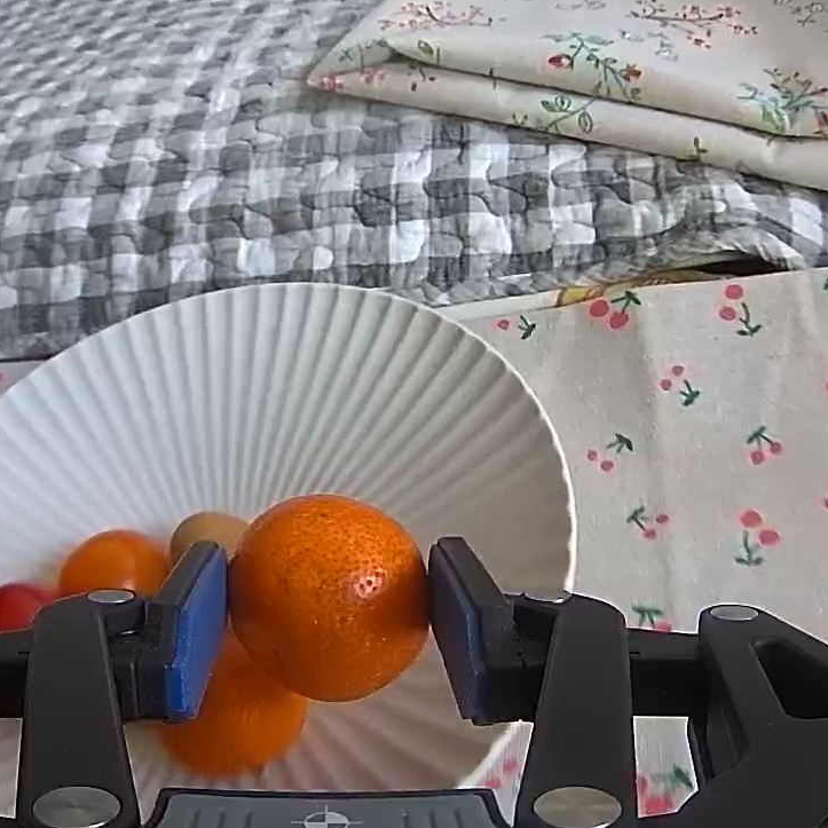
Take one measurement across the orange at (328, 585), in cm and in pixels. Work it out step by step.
Real size: about 3.3 cm
Edges: (328, 495), (328, 700)
Size in pixels = 700 - 495 = 205 px
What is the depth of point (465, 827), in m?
0.055
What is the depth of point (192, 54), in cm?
46.0
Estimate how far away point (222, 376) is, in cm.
29.0
